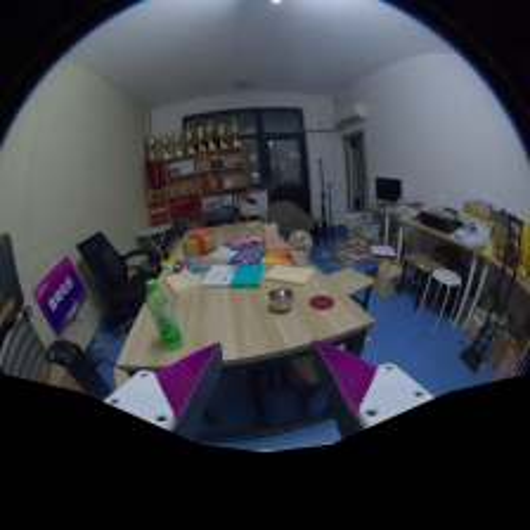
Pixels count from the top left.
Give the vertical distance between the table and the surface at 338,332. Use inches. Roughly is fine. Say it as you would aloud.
Zero inches
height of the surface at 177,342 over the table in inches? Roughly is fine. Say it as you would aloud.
One inch
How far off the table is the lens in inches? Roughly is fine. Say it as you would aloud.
Sixteen inches
